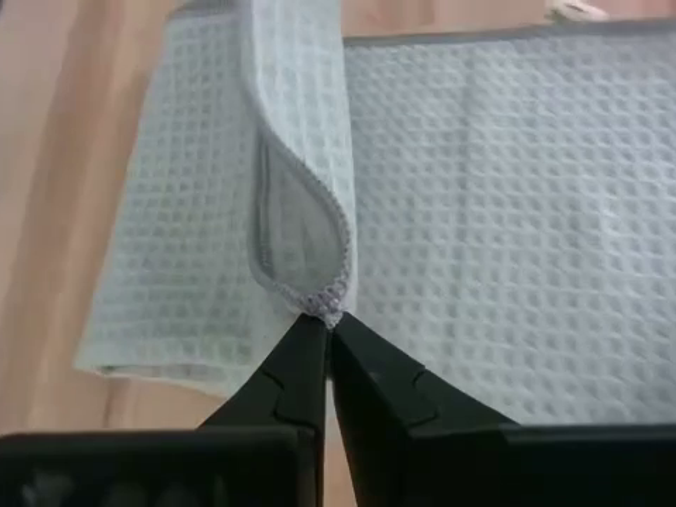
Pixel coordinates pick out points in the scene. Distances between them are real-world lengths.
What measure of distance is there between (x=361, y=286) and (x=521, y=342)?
0.061 meters

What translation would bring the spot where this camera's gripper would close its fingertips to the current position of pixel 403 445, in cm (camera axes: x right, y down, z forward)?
(0.8, 0.7, -4.8)

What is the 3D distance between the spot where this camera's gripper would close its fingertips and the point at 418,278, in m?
0.080

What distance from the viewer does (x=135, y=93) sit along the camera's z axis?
0.237 metres

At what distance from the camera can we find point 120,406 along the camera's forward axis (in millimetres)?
177

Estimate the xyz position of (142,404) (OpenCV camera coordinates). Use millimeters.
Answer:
(-78, 60, 176)

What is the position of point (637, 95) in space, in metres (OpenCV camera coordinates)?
(0.124, -0.066, 0.201)

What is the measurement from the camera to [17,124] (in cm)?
24.1

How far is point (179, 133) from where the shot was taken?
0.201 meters

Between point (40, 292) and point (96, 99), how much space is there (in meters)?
0.110

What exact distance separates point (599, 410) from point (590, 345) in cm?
2.2

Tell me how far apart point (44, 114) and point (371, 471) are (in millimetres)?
261

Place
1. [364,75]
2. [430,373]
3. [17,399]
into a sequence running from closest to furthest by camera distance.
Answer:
[430,373] < [17,399] < [364,75]

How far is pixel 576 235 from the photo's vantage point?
18.3cm

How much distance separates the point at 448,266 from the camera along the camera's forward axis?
184mm

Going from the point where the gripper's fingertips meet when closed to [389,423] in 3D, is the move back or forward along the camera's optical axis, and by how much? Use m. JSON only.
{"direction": "back", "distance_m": 0.043}

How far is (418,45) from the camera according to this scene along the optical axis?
0.224 metres

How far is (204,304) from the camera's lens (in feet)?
0.568

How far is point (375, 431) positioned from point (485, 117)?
6.65 inches

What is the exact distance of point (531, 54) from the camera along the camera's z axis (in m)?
0.215

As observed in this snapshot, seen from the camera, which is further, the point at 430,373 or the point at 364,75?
the point at 364,75

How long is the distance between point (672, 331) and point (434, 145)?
11.0cm

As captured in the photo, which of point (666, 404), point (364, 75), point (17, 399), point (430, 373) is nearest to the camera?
point (430, 373)

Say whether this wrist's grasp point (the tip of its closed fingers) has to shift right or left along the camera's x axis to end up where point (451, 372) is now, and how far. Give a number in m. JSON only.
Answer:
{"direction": "right", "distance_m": 0.040}

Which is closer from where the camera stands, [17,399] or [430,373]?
[430,373]

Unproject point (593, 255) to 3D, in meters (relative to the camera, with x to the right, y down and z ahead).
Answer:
(0.094, 0.001, 0.179)
